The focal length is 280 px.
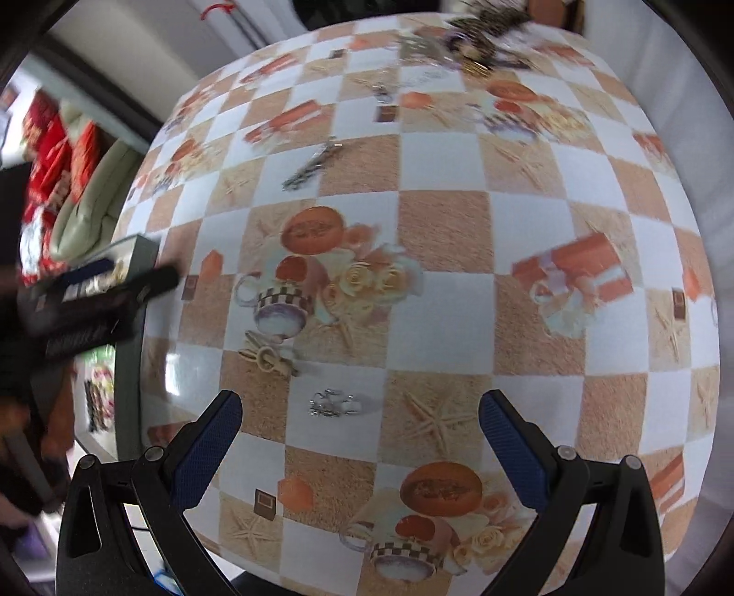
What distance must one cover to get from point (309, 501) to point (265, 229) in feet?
0.712

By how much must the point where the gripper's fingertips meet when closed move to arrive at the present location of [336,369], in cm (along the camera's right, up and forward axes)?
(-1.6, 0.0, 5.3)

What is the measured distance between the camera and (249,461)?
0.612 ft

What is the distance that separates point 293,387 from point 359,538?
122 mm

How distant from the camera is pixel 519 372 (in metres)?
0.151

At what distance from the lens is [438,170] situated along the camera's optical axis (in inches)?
7.46

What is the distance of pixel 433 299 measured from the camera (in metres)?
0.174

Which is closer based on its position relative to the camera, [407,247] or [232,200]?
[407,247]

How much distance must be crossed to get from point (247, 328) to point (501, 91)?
1.063 feet

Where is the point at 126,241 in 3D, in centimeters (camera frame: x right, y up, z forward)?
(-28.9, 8.9, 25.3)

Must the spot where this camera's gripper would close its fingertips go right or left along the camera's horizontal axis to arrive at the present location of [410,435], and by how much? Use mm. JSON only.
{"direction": "right", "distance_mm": 30}

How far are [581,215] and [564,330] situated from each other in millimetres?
91

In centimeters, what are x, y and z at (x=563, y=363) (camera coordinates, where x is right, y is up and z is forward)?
(12.9, -3.2, 14.3)

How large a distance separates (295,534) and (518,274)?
248 millimetres

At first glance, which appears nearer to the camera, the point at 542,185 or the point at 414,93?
the point at 542,185

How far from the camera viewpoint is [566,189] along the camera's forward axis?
15.9 cm

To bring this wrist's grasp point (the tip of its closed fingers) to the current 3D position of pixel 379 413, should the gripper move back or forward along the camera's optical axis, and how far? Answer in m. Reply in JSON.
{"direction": "forward", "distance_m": 0.040}

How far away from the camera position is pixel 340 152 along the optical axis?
217 millimetres

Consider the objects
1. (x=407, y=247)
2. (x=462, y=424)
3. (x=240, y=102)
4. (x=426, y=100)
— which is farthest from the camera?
(x=240, y=102)

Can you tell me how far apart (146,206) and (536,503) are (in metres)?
0.484

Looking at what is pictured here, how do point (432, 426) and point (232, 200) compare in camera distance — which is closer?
point (432, 426)

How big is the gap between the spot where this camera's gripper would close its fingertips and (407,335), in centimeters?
5.8

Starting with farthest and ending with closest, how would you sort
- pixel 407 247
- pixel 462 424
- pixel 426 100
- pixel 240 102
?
pixel 240 102
pixel 426 100
pixel 407 247
pixel 462 424

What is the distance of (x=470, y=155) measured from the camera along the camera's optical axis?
18.5 cm

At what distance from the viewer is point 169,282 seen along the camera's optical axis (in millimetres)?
143

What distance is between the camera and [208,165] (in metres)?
0.271

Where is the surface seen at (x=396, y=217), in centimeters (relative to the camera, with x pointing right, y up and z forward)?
(2.6, 6.8, 19.1)
